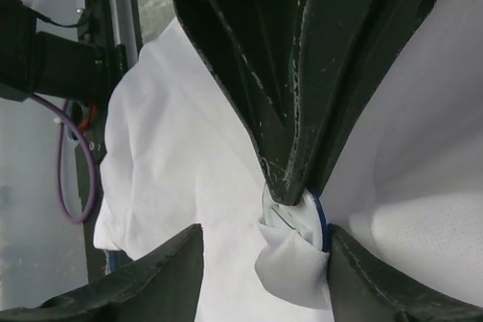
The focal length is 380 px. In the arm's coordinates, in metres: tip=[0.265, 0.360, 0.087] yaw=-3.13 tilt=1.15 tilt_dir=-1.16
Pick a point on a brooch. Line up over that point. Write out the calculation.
Brooch: pixel (320, 218)
Where the gripper would land: (265, 232)
Gap right in the picture ≈ 0.028 m
Gap up in the picture ≈ 0.005 m
Picture right, in the arm's axes = (cos(yaw), sin(yaw)) = (cos(-3.13), sin(-3.13)) = (-1.000, -0.012)
Picture up, in the arm's axes = (-sin(yaw), cos(yaw)) = (0.012, -1.000)
Move = gap right · picture right + gap up · picture up = 0.028 · (-1.000, -0.012) + 0.005 · (0.012, -1.000) = (-0.028, -0.005) m
New position = tip + move = (0.265, 0.360) + (-0.028, -0.005) = (0.237, 0.355) m
Distance to move = √((-0.028)² + (-0.005)²) = 0.028 m
Lined up before the move (within 0.02 m)? 0.028 ≥ 0.02, so no
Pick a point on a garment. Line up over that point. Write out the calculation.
Garment: pixel (461, 149)
Where the gripper would land: (265, 232)
Gap right in the picture ≈ 0.056 m
Gap up in the picture ≈ 0.036 m
Picture right, in the arm's axes = (cos(yaw), sin(yaw)) = (cos(-3.13), sin(-3.13)) = (-1.000, -0.012)
Picture up, in the arm's axes = (-sin(yaw), cos(yaw)) = (0.012, -1.000)
Move = gap right · picture right + gap up · picture up = 0.056 · (-1.000, -0.012) + 0.036 · (0.012, -1.000) = (-0.056, -0.037) m
New position = tip + move = (0.265, 0.360) + (-0.056, -0.037) = (0.209, 0.323) m
Distance to move = √((-0.056)² + (-0.037)²) = 0.067 m
Lined up before the move (within 0.02 m)? 0.067 ≥ 0.02, so no
